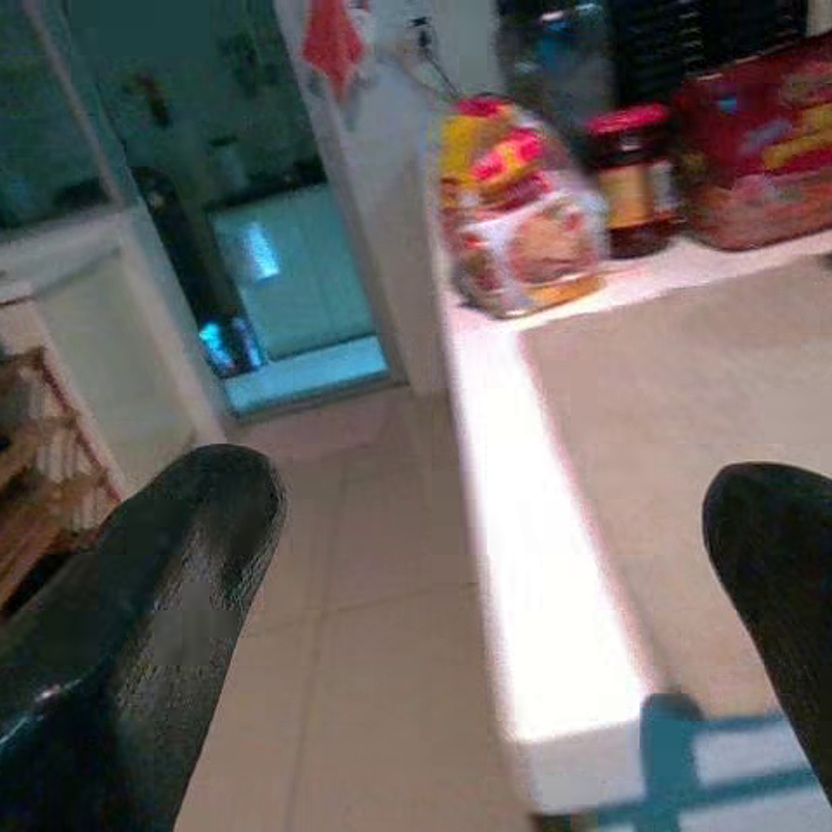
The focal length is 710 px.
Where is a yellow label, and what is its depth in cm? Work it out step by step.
Pixel: (626, 186)
Edges: (621, 168), (632, 226)
Span in the image = sqrt((632 - 621)^2 + (226 - 168)^2) = 59 px
True span: about 4.4 cm
Distance from the camera = focal length * true span / span in the image = 710 * 4.4 / 59 = 52.9 cm
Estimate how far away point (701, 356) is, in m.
0.38
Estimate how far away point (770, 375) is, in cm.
34.1
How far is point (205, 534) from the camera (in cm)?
7.6
